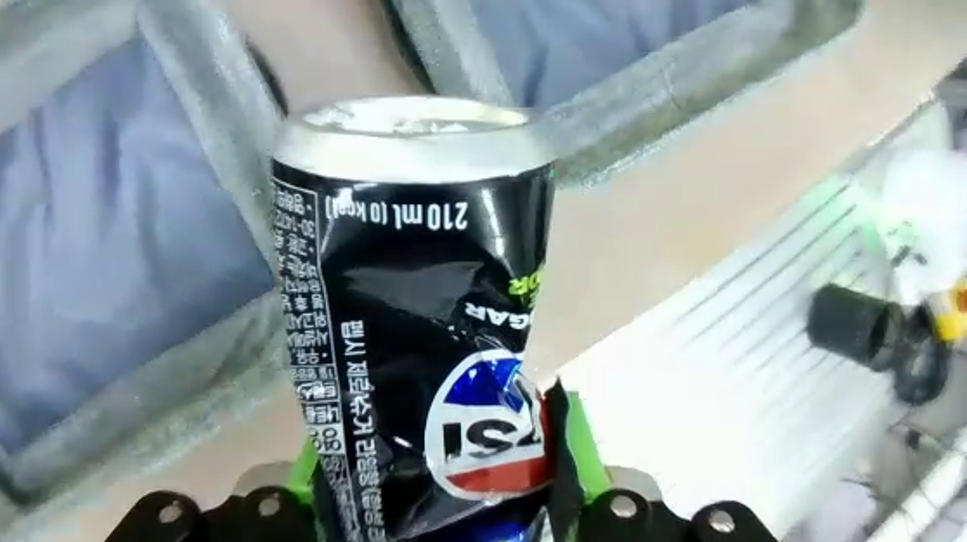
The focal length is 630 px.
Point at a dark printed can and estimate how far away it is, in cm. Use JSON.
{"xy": [415, 208], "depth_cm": 9.5}
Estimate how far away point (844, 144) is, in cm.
42.6
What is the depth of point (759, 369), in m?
0.63
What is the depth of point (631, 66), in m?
0.36
